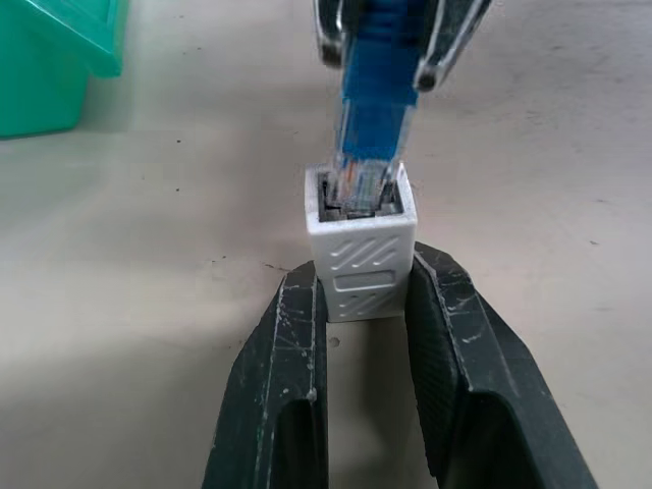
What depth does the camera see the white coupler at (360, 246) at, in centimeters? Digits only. 7.8
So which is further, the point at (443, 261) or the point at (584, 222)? point at (584, 222)
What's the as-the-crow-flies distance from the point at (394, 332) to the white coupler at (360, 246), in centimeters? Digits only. 2.6
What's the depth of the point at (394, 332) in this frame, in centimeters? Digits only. 9.2
